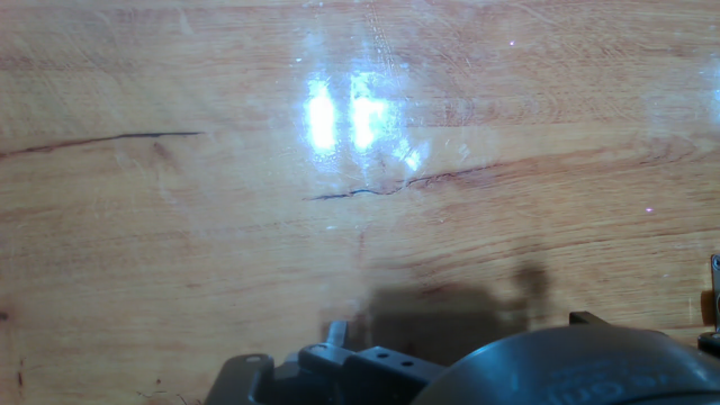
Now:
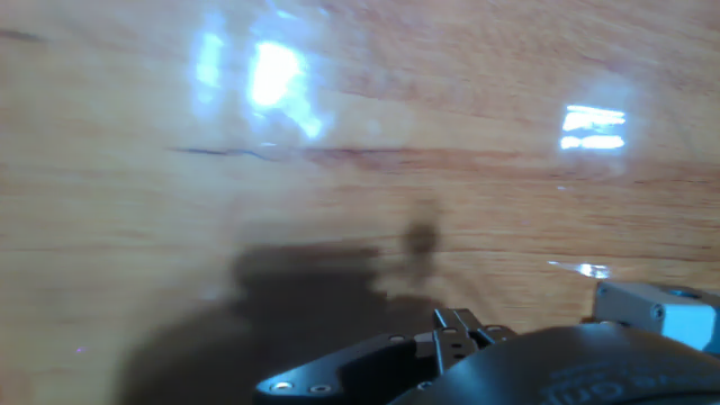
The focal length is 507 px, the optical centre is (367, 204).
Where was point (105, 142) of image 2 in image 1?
[256, 203]
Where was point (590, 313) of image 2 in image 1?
[710, 286]
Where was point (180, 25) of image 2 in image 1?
[297, 102]
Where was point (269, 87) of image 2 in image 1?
[371, 134]
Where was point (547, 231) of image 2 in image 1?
[648, 214]
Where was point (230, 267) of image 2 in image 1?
[365, 288]
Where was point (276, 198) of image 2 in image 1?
[392, 225]
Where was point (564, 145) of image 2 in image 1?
[646, 133]
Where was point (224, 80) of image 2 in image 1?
[335, 136]
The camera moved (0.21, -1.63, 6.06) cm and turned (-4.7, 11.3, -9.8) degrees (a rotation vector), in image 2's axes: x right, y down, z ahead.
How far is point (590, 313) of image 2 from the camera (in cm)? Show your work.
Match in image 1: (710, 286)
Lens distortion: small
With the camera's turn undone = (710, 286) rotated by (4.7, -11.3, 9.8) degrees = (564, 281)
Parallax in y = 281 - 313 = -32 px
Pixels from centre = 281 - 204 = 77 px
Depth = (focal length * move down - pixels from centre * move ahead) / parallax = (507 * (-1.63) - 77 * 6.06) / (-32) = (-826.41 - 466.62) / (-32) = -1293.03 / (-32) = 40.4 cm
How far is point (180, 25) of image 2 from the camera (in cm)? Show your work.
Match in image 1: (297, 102)
Lens distortion: small
With the camera's turn undone = (297, 102) rotated by (4.7, -11.3, 9.8) degrees = (212, 32)
Parallax in x = 212 - 180 = 32 px
Pixels from centre = 212 - 367 = -155 px
Depth = (focal length * move right - pixels from centre * move ahead) / parallax = (507 * 0.21 - (-155) * 6.06) / 32 = (106.47 - (-939.3)) / 32 = 1045.77 / 32 = 32.7 cm
